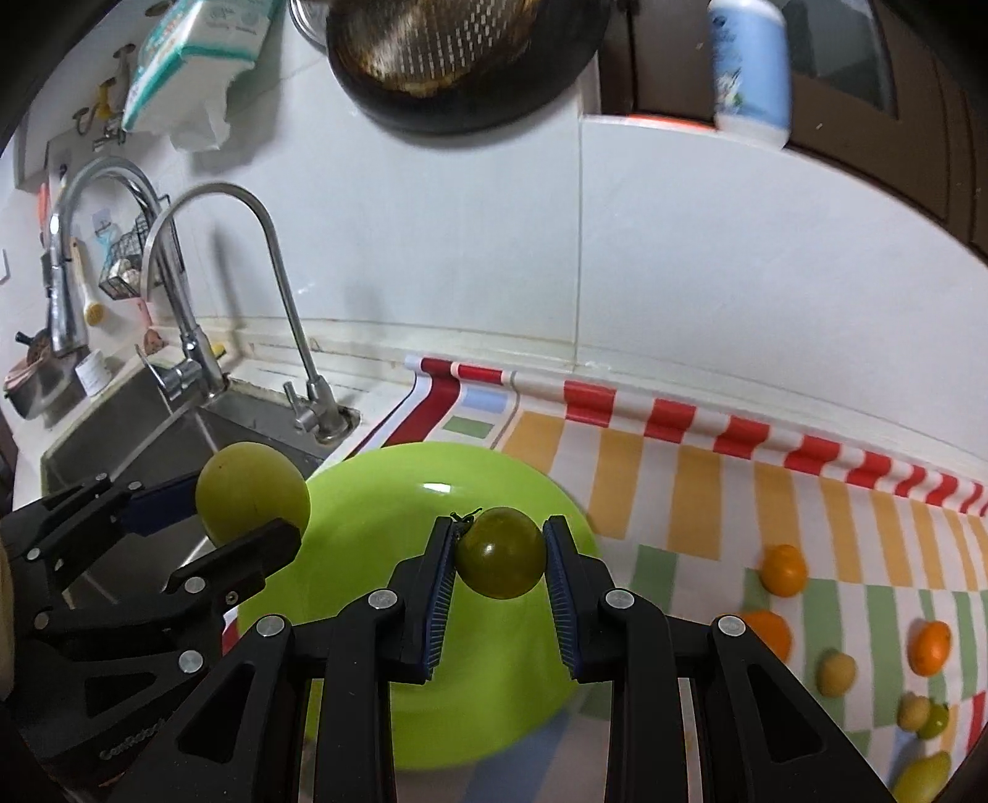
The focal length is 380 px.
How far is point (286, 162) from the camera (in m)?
0.280
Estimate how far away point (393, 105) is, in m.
0.197
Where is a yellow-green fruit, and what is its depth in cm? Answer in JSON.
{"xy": [248, 483], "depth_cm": 11.7}
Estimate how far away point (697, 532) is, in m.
0.225
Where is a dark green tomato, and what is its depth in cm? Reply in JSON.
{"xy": [502, 550], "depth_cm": 10.3}
